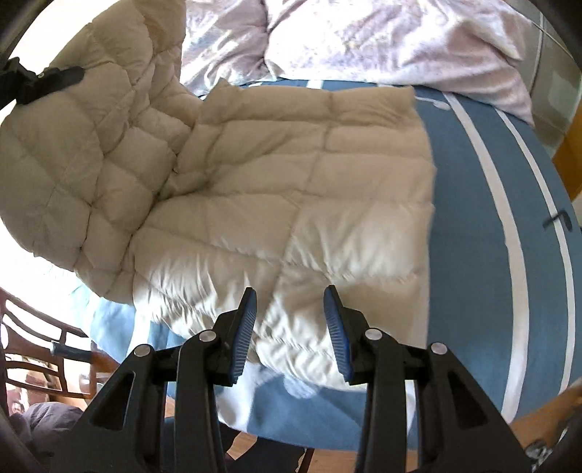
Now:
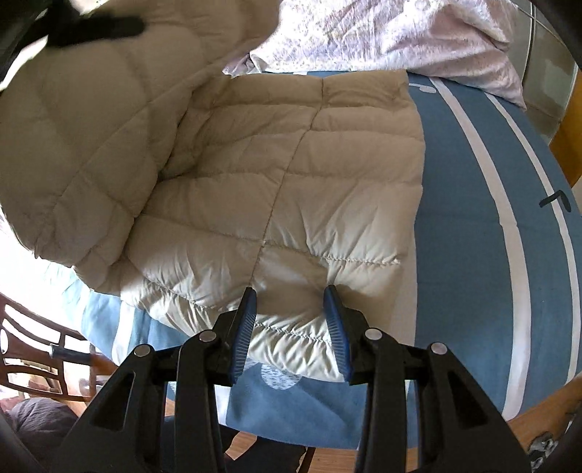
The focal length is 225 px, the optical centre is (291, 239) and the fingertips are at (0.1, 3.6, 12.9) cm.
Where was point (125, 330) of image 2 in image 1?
[141, 339]
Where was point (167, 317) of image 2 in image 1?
[189, 332]
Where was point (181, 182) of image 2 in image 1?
[196, 201]
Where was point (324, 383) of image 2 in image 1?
[342, 393]
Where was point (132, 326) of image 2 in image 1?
[148, 336]
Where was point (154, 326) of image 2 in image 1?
[173, 337]
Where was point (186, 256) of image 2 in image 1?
[208, 274]
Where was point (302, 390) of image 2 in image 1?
[323, 399]
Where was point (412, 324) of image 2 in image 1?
[424, 339]
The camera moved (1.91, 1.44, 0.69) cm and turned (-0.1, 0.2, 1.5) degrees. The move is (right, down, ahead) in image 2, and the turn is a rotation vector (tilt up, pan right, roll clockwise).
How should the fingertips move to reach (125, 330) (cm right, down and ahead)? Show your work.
Same point in image 1: (141, 339)
Lens distortion: too large to triangulate
Depth ≈ 18.6 cm
Right of the camera ≈ -18.6 cm
Down from the camera ≈ 10.2 cm
From the fingertips = (right, down, depth) - fingertips = (-18.6, 10.2, 18.6) - (0.1, 3.6, 12.9) = (-18.7, 6.6, 5.7) cm
If I closed now, would that point be between the fingertips? no
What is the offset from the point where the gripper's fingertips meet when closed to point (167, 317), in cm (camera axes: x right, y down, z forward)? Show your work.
Same point in image 1: (189, 332)
Lens distortion: too large to triangulate
Depth ≈ 14.2 cm
Right of the camera ≈ -9.2 cm
Down from the camera ≈ 5.8 cm
From the fingertips = (right, down, depth) - fingertips = (-9.2, 5.8, 14.2) - (0.1, 3.6, 12.9) = (-9.3, 2.2, 1.3) cm
If I closed now, would that point be between the fingertips? no
